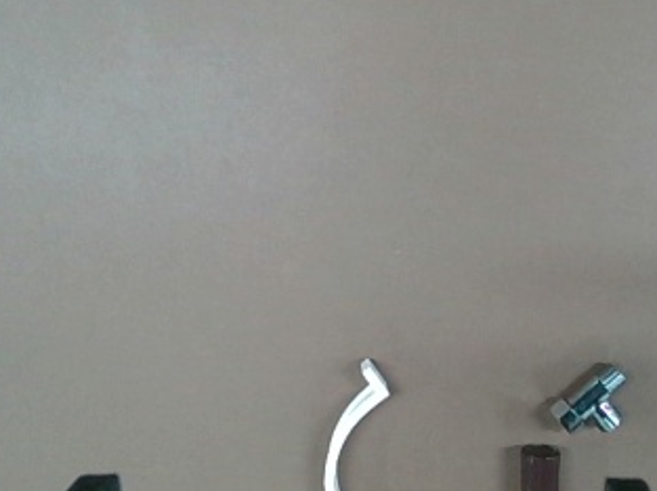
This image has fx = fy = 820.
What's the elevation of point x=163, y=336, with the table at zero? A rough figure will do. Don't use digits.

Zero millimetres.

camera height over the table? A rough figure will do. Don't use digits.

Six hundred two millimetres.

